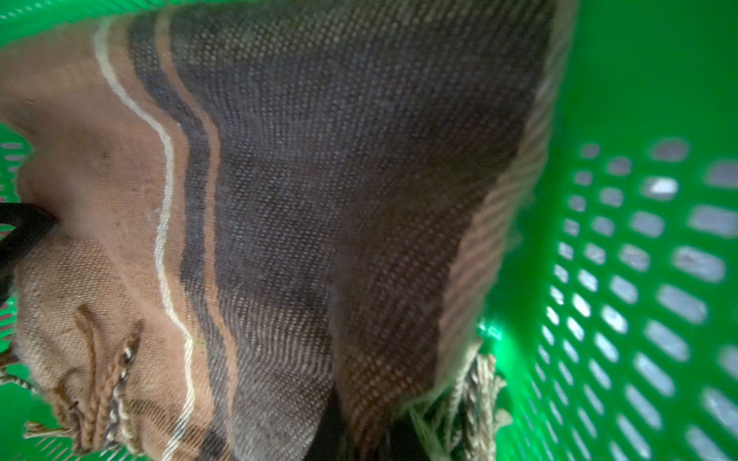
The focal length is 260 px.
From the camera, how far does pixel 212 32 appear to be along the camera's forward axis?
6.9cm

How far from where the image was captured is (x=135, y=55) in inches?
2.99

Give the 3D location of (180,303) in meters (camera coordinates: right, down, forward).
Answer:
(-0.082, 0.032, 0.115)

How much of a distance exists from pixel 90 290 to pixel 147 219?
0.07 metres

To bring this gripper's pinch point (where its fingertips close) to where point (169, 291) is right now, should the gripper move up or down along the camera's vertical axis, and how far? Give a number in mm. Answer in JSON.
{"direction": "up", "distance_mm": 24}

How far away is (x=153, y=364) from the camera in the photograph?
13.5cm

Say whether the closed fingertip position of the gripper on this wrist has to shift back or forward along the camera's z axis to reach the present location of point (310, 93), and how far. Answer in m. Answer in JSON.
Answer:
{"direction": "back", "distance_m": 0.023}

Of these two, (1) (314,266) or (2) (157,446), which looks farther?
(2) (157,446)

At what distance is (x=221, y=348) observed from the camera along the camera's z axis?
115 mm

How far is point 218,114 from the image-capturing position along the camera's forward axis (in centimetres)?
8.0

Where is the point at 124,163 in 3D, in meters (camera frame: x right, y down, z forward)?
(-0.097, -0.024, 0.104)

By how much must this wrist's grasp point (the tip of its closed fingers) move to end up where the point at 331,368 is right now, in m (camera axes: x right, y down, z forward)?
(-0.013, -0.001, 0.002)

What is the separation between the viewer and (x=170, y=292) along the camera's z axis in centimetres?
11.4

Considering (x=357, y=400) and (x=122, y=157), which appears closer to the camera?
(x=357, y=400)

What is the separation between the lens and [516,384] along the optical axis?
0.12m

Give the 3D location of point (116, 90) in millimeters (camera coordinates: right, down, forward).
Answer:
(-82, -42, 85)

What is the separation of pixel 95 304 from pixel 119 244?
4.8 cm

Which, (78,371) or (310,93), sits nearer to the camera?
(310,93)

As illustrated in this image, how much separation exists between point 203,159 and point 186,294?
58mm

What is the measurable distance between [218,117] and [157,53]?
2.1cm

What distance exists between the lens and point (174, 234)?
10.5 cm

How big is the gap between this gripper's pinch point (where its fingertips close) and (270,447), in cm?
5.7

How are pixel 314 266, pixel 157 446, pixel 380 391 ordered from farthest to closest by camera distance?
1. pixel 157 446
2. pixel 314 266
3. pixel 380 391

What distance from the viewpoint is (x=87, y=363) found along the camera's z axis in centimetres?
14.2

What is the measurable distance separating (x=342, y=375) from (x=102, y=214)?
12.7 cm

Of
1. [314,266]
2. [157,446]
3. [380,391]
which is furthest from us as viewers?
[157,446]
